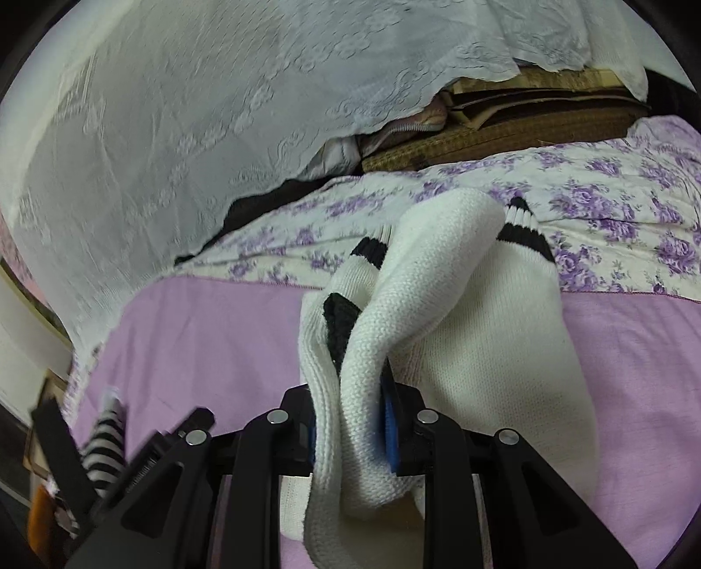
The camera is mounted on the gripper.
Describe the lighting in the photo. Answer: The lighting is soft and somewhat dim, with dark corners around the edge of the view.
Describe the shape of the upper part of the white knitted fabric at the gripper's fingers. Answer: a rounded, upright fold
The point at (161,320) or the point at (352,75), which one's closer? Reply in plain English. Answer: the point at (352,75)
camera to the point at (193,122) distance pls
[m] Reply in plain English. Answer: The point at (193,122) sits about 0.344 meters away.
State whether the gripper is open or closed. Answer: partly open, with fabric between its fingers
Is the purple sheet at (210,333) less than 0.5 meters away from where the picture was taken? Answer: yes
